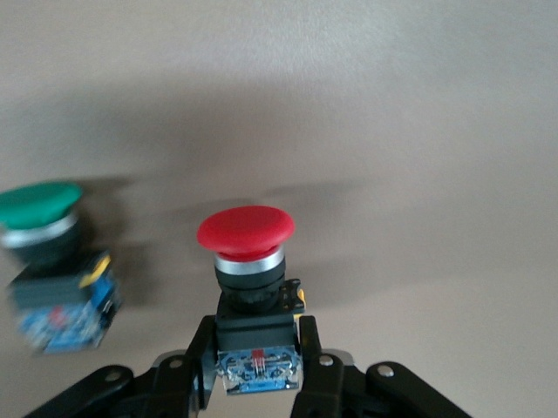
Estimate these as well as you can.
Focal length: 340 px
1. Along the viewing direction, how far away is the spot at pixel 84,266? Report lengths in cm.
16.6 centimeters, roughly.
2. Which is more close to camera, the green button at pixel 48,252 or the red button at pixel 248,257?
The red button sits closer.
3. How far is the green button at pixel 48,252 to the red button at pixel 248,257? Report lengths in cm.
The distance is about 9.8 centimeters.
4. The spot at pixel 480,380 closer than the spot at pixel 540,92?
No
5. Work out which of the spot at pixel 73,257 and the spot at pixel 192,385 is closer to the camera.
That's the spot at pixel 192,385.
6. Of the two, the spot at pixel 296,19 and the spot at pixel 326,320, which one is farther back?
The more distant is the spot at pixel 326,320.
